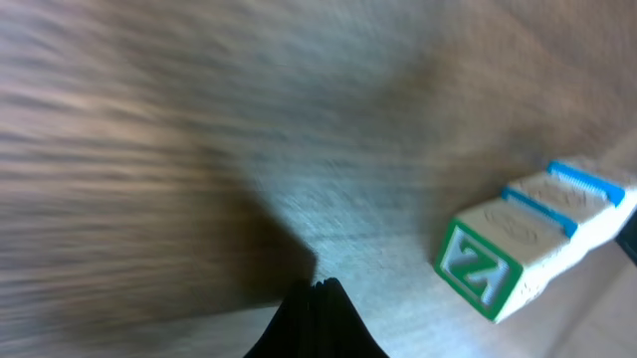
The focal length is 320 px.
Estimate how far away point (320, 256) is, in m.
0.10
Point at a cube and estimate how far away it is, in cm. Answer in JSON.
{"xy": [508, 252], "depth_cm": 10.5}
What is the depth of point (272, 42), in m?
0.06
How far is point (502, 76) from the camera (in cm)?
9.9
